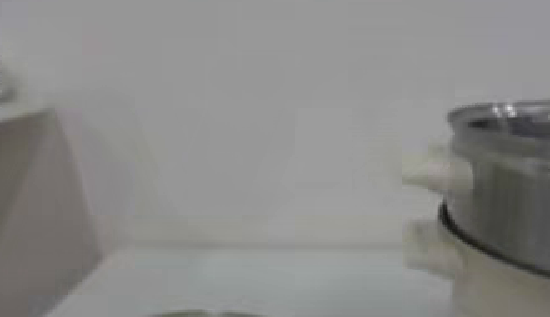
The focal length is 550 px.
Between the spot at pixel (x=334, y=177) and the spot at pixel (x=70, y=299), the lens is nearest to the spot at pixel (x=70, y=299).
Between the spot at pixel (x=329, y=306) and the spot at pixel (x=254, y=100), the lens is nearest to the spot at pixel (x=329, y=306).
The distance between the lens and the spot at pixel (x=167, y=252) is 74.9 cm.
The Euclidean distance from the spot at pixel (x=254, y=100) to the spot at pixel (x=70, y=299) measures 32.9 cm.
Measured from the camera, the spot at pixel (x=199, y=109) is 73.7 cm away.
